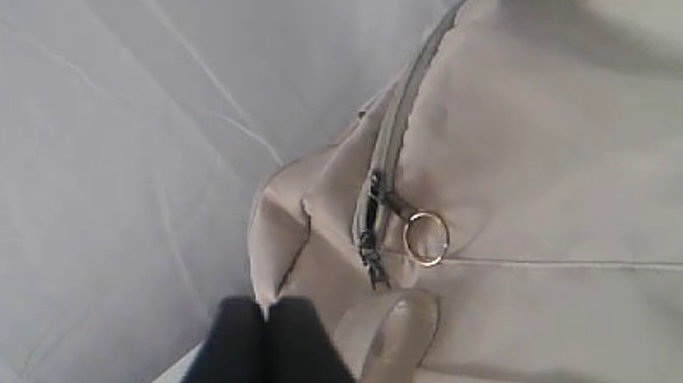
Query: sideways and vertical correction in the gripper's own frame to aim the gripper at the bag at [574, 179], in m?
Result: 0.162 m right and 0.103 m down
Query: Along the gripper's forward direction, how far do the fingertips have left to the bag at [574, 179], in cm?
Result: approx. 29.8 cm
